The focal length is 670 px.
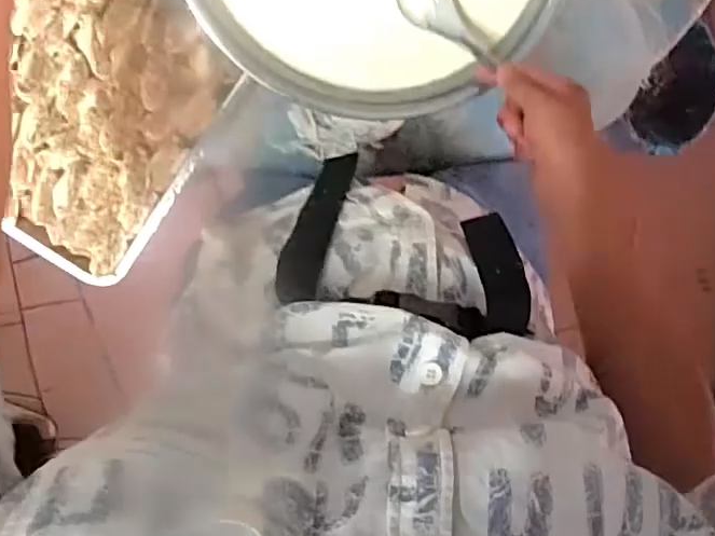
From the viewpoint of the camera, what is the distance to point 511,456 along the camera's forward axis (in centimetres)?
29.8

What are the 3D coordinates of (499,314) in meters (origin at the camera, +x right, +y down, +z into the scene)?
(0.086, 0.029, 0.396)

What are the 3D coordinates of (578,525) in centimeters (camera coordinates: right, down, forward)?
(10.5, 11.8, 27.6)

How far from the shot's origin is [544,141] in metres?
0.479

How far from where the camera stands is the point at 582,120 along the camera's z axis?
0.473m

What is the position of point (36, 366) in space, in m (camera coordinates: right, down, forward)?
(-0.840, 0.285, 1.613)

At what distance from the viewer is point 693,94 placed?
49.20 inches

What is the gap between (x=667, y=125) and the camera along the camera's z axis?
118.8 centimetres

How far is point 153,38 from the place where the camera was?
1.952 ft

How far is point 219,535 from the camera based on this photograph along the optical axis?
232 mm

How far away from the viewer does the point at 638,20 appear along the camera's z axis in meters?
0.662

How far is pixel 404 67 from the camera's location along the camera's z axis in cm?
100.0
